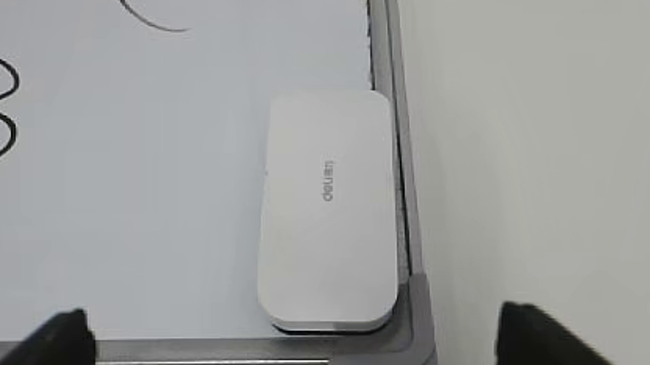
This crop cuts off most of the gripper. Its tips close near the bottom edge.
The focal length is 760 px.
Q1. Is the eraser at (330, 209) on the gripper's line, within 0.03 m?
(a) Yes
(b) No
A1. (b) No

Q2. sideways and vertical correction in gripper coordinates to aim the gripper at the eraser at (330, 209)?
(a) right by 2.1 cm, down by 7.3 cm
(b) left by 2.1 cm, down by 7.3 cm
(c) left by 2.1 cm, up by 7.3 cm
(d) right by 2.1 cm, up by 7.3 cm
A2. (a) right by 2.1 cm, down by 7.3 cm

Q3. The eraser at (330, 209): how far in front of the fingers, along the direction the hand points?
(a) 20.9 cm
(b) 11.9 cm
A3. (a) 20.9 cm

